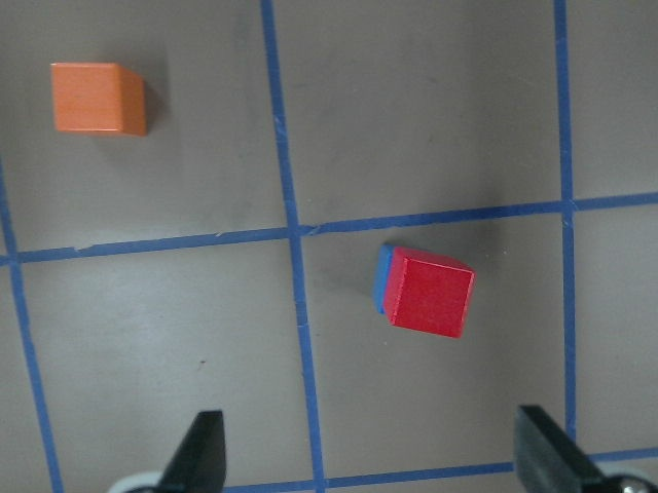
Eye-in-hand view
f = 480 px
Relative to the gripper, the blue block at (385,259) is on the right.
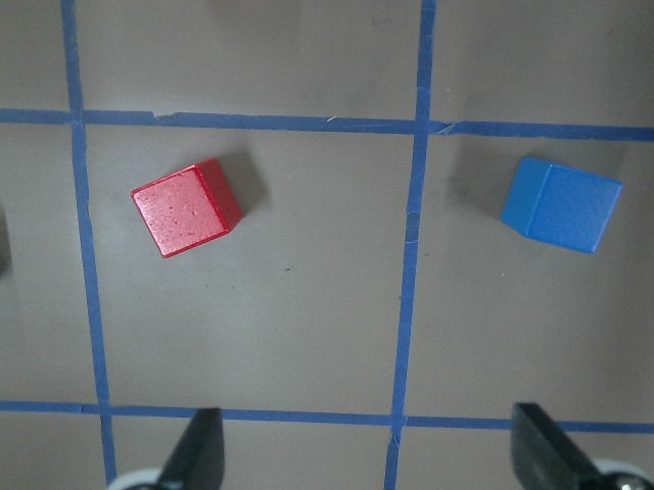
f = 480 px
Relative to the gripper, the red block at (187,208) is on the left.
